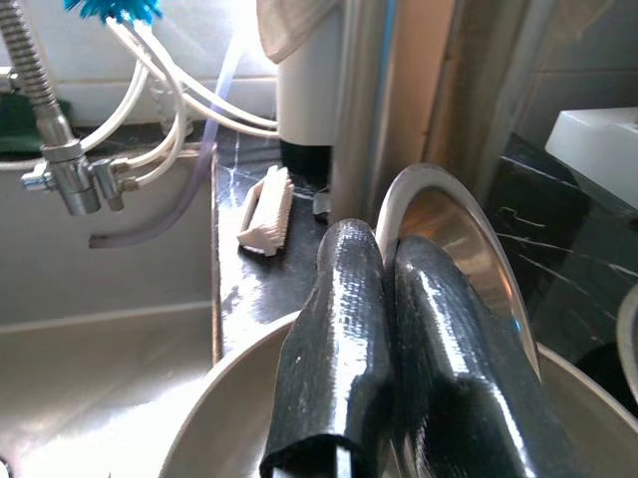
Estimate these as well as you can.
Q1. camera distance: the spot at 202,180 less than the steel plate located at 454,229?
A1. No.

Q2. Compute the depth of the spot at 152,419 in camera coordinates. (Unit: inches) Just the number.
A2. 16.7

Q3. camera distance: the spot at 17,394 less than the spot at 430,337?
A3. No.

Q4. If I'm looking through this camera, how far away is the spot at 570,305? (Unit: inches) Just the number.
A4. 10.1

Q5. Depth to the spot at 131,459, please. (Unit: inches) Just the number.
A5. 15.4

